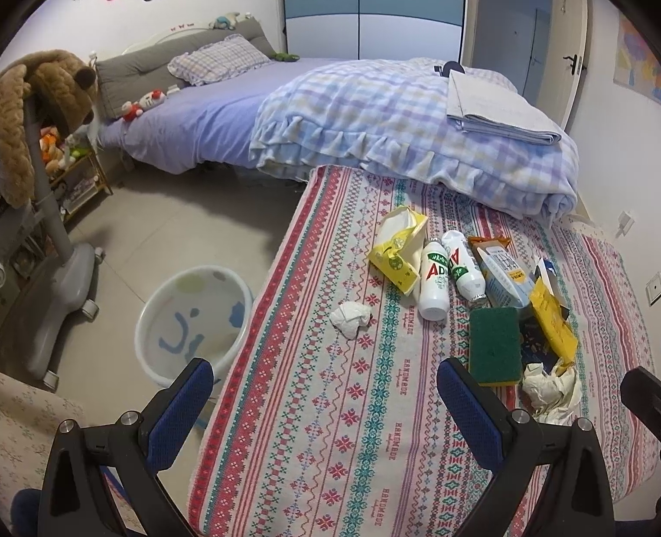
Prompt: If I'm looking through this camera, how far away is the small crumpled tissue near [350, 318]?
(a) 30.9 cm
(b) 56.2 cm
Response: a

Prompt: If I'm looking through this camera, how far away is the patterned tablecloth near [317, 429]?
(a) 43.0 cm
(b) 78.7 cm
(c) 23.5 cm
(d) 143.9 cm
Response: c

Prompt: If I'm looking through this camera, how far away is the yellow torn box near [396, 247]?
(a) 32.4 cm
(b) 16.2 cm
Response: a

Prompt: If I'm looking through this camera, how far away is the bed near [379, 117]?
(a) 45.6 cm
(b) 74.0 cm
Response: a

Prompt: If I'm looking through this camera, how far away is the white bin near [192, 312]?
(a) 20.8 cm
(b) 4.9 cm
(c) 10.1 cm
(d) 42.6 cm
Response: d

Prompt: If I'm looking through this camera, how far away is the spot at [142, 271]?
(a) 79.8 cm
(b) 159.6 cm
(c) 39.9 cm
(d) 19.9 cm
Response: a

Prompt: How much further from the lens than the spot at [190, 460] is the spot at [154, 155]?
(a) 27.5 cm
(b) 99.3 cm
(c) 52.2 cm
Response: c

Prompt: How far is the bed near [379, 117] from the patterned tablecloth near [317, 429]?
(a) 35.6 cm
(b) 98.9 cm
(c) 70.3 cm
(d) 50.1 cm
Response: d

